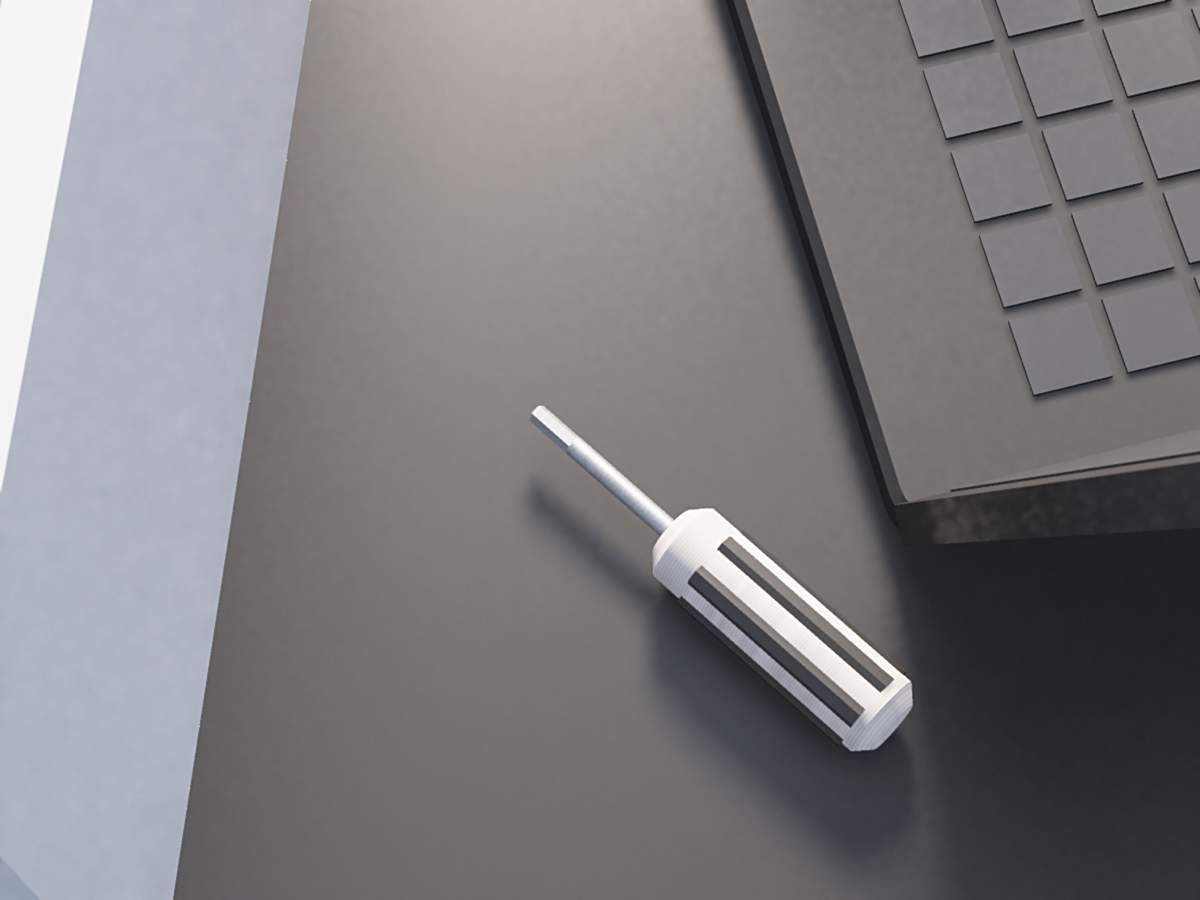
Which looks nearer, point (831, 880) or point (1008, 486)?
point (1008, 486)

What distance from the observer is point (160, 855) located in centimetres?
48.2

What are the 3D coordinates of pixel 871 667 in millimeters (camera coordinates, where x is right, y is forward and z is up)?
(50, 496, -40)

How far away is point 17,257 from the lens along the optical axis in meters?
0.36

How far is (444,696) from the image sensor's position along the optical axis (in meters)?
0.51

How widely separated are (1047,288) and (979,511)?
0.10 m

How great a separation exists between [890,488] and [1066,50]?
3.98 inches

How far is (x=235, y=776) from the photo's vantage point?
507mm

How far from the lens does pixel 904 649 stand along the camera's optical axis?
20.30 inches

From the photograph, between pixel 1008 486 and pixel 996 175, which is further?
pixel 996 175

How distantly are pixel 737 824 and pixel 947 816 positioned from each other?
0.128 feet

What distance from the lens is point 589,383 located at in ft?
1.76

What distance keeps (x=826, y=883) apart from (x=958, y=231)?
0.429 ft

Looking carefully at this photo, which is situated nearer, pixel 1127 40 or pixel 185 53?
pixel 185 53

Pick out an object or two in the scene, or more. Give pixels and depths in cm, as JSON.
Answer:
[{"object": "screwdriver", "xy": [762, 612], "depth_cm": 50.0}]

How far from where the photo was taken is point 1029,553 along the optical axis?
0.52 metres

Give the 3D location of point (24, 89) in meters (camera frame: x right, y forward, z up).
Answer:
(-0.078, 0.367, 0.049)

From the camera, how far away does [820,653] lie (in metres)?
0.50
